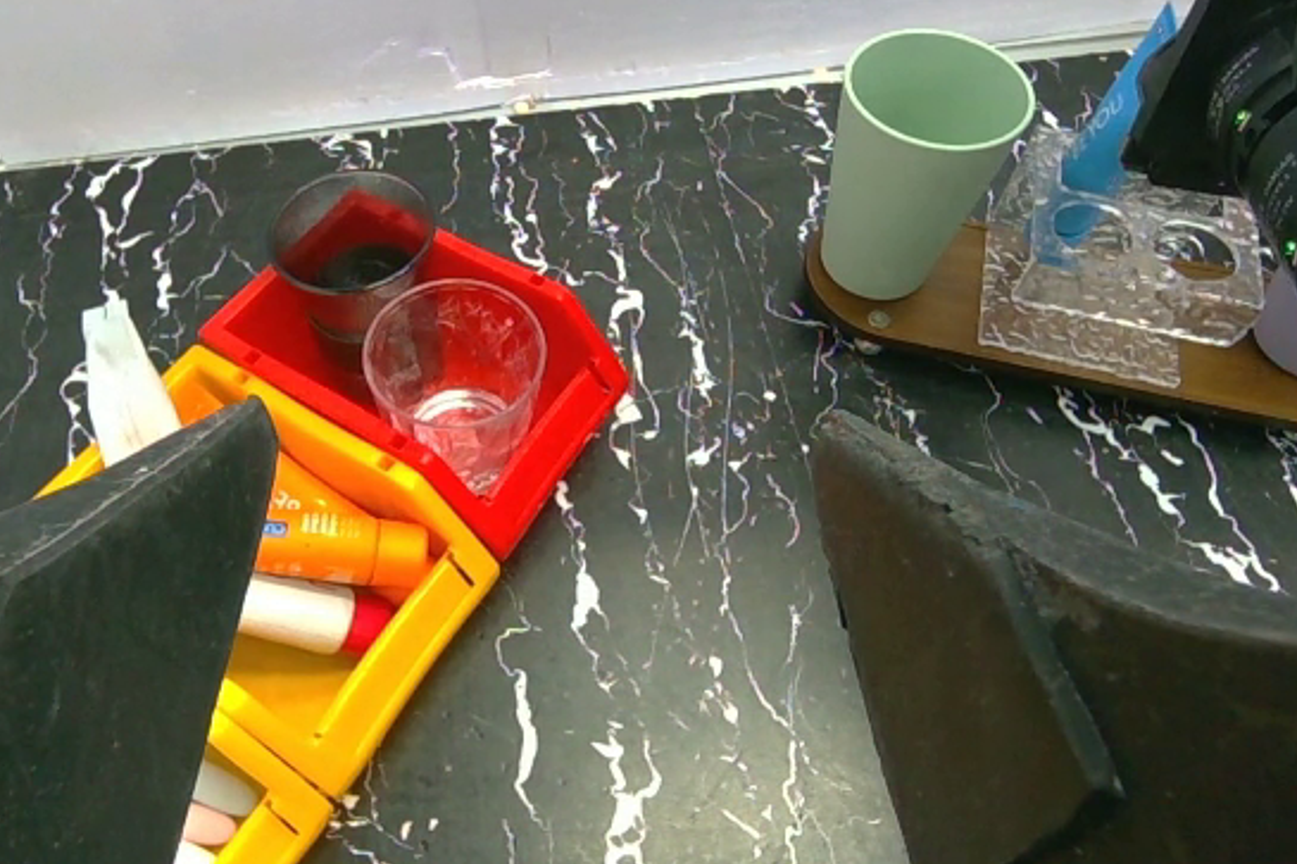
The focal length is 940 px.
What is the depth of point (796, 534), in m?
0.469
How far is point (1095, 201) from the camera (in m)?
0.454
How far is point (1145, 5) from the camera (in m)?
0.715
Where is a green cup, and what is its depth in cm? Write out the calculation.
Location: (934, 101)
Endpoints: (826, 270), (972, 39)
Size in the image = sqrt((972 - 826)^2 + (270 - 39)^2) = 273 px
Actual size ≈ 14.0 cm
Distance from the camera = focal length * actual size / size in the image = 940 * 14.0 / 273 = 48.2 cm
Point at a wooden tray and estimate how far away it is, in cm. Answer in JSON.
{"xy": [1236, 382], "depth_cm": 48.2}
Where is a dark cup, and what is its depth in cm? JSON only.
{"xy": [353, 236], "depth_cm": 50.0}
